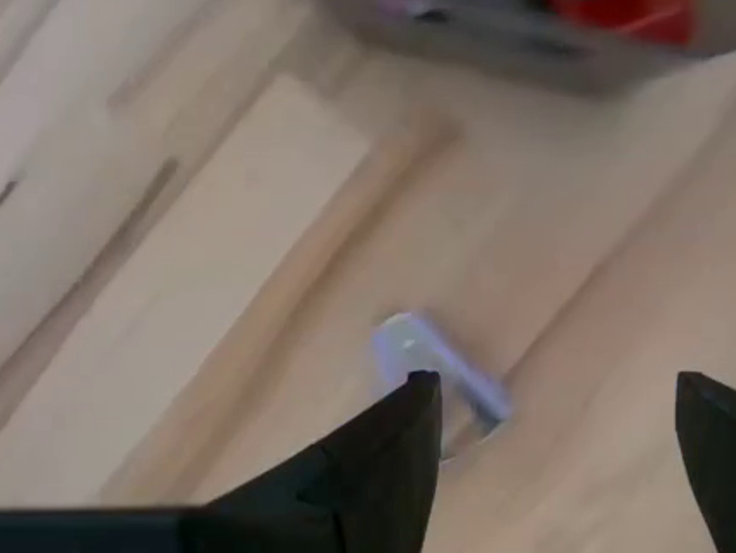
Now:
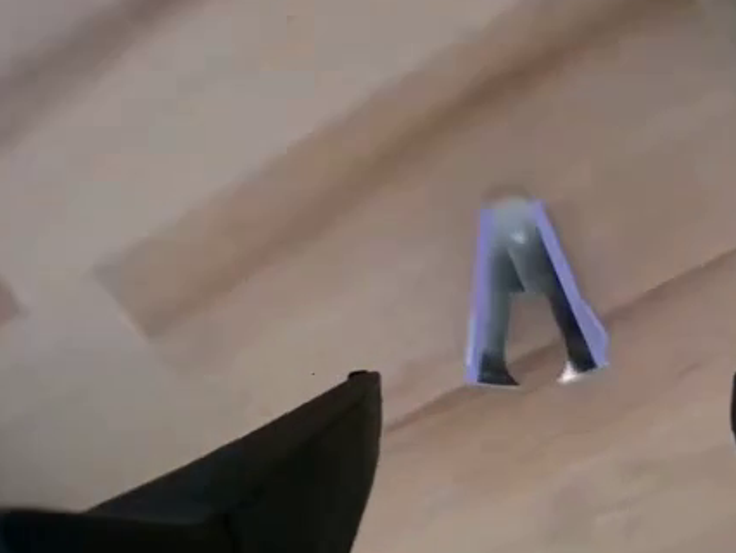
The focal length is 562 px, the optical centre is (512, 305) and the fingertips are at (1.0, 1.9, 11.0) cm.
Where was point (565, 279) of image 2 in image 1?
[456, 362]
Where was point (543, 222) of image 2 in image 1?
[421, 325]
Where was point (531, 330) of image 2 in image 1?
[451, 411]
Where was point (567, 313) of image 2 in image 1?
[468, 387]
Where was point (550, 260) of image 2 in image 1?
[438, 351]
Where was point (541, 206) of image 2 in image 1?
[415, 314]
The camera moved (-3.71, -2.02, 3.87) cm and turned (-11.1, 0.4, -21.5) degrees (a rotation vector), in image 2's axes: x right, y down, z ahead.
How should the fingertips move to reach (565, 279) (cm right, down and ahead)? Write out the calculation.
Same point in image 1: (456, 362)
Lens distortion: small
With the camera's turn undone = (456, 362) rotated by (11.1, -0.4, 21.5) degrees = (455, 230)
Parallax in x = 455 − 565 = -110 px
Pixels from centre = 455 − 512 = -57 px
Depth = (focal length × move right − pixels from centre × move ahead) / parallax = (562 × (-3.71) − (-57) × 3.87) / (-110) = (-2085.02 − (-220.59)) / (-110) = -1864.43 / (-110) = 16.9 cm
Right of the camera = (x − centre x) × depth / focal length = (565 − 512) × 16.9 / 562 = 1.6 cm
Down from the camera = (y − centre y) × depth / focal length = (279 − 305) × 16.9 / 562 = -0.8 cm
Offset = (right, down, depth) − fingertips = (1.6, -0.8, 16.9) − (1.0, 1.9, 11.0) = (0.6, -2.7, 5.9) cm
Between the fingers? no
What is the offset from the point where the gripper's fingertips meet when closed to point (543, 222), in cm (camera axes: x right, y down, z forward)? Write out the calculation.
Same point in image 1: (421, 325)
Lens distortion: small
With the camera's turn undone = (421, 325) rotated by (11.1, -0.4, 21.5) degrees = (435, 181)
Parallax in x = 435 − 543 = -108 px
Pixels from centre = 435 − 512 = -77 px
Depth = (focal length × move right − pixels from centre × move ahead) / parallax = (562 × (-3.71) − (-77) × 3.87) / (-108) = (-2085.02 − (-297.99)) / (-108) = -1787.03 / (-108) = 16.5 cm
Right of the camera = (x − centre x) × depth / focal length = (543 − 512) × 16.5 / 562 = 0.9 cm
Down from the camera = (y − centre y) × depth / focal length = (222 − 305) × 16.5 / 562 = -2.4 cm
Offset = (right, down, depth) − fingertips = (0.9, -2.4, 16.5) − (1.0, 1.9, 11.0) = (-0.1, -4.3, 5.5) cm
Between the fingers? no
